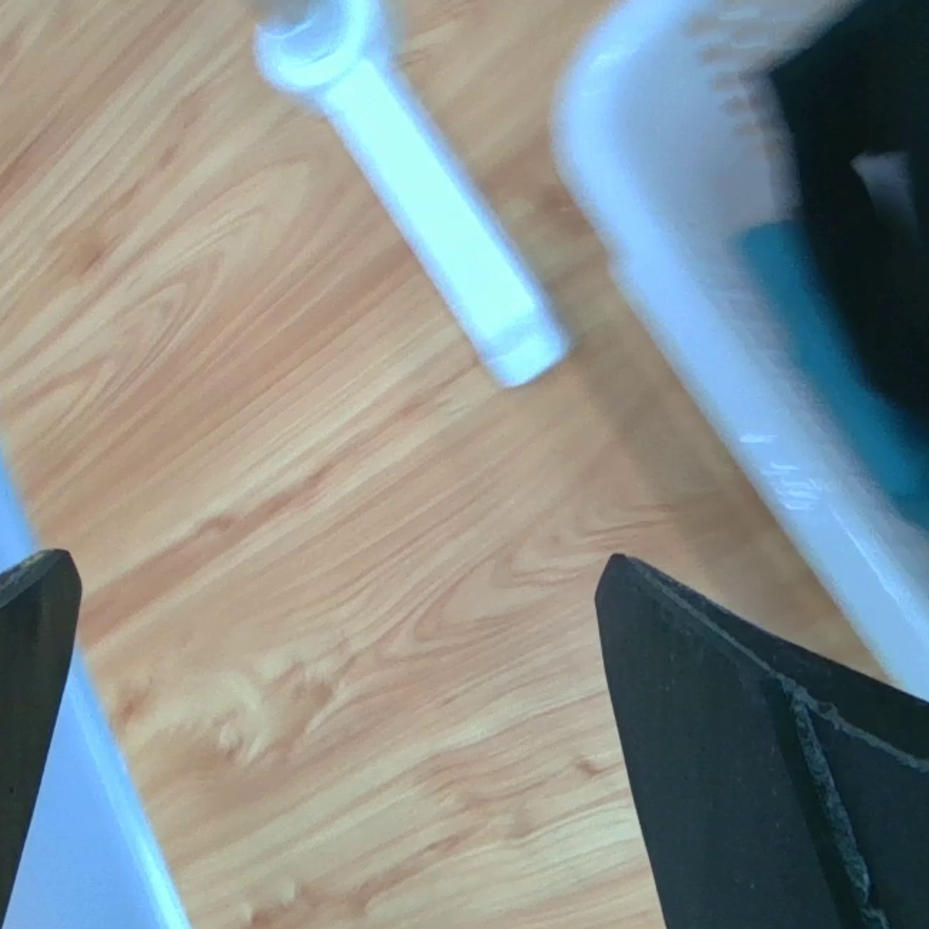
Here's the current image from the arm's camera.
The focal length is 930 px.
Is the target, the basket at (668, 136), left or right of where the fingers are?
right
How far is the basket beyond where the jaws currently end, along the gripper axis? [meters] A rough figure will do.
0.15
